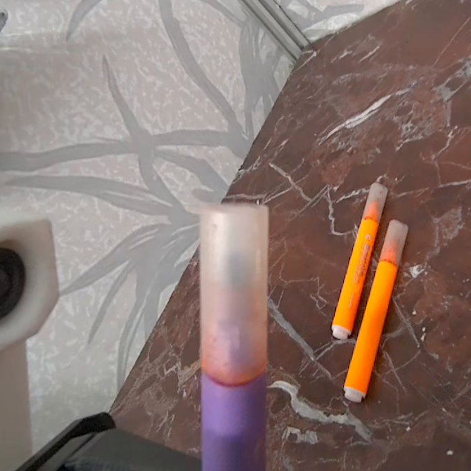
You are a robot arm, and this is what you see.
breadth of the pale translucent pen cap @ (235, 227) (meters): 0.015
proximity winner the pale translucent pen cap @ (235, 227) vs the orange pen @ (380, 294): pale translucent pen cap
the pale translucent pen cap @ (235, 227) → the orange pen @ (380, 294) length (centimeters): 26.7
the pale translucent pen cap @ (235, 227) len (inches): 1.5
